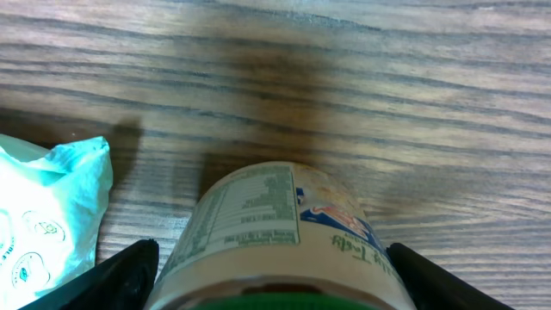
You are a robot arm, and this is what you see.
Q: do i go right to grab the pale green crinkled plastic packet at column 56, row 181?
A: no
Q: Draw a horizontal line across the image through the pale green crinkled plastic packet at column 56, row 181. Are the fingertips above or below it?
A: below
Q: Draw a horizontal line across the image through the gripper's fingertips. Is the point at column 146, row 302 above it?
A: no
